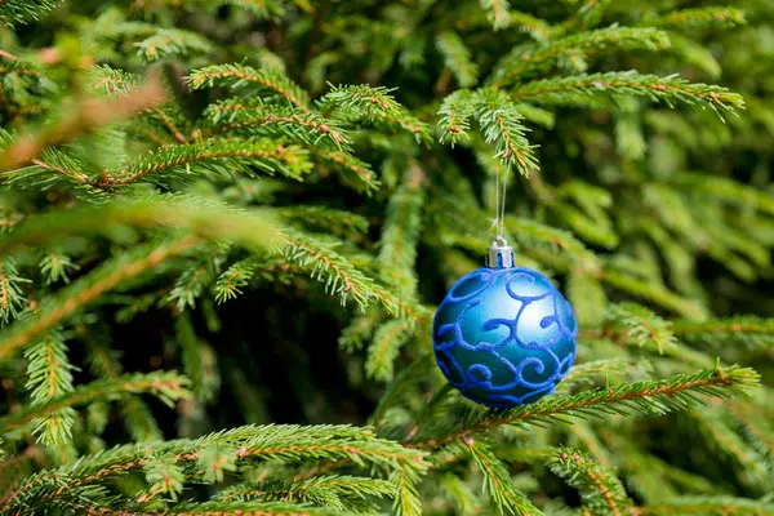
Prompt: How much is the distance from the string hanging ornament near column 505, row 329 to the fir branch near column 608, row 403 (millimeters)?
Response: I'd say 54 mm.

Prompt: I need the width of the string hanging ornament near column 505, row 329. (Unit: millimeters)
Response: Probably around 60 mm.

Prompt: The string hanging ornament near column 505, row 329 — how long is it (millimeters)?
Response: I make the string hanging ornament near column 505, row 329 about 97 mm.

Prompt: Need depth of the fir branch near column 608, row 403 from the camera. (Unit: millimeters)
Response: The depth is 391 mm.

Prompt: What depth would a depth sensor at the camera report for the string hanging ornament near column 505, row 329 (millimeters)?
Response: The camera is 386 mm from the string hanging ornament near column 505, row 329.

